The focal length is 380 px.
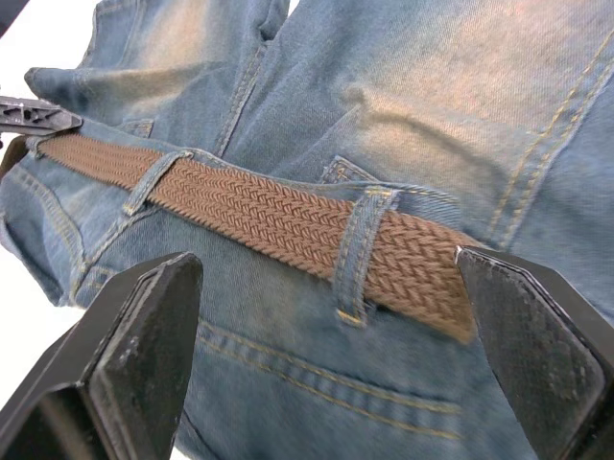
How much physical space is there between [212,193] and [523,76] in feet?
0.448

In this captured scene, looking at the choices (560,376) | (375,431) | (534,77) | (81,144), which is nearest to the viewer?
(560,376)

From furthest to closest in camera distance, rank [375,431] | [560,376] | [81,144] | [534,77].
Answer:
[81,144], [534,77], [375,431], [560,376]

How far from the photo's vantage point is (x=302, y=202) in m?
0.144

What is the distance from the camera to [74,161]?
240mm

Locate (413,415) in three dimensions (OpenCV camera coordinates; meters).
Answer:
(0.031, 0.055, 0.109)

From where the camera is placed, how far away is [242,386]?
13.7 cm

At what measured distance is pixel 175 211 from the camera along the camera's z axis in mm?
170

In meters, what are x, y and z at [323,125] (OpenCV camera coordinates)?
(0.008, -0.049, 0.180)

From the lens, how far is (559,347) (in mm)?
63

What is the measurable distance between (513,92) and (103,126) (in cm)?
24.4

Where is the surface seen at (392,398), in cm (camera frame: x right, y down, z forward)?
(2.6, 5.2, 11.3)

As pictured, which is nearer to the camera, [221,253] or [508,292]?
[508,292]

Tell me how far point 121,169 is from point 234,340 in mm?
125

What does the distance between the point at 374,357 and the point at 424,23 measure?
15.9 centimetres

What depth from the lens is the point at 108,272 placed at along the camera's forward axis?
17.6 centimetres

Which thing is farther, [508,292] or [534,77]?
[534,77]

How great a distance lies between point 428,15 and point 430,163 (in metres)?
0.089

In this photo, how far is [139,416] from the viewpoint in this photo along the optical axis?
0.062m

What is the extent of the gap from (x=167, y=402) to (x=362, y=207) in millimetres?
84

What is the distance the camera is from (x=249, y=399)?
0.442 ft

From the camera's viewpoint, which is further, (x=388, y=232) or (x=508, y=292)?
(x=388, y=232)

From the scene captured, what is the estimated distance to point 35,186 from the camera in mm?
258
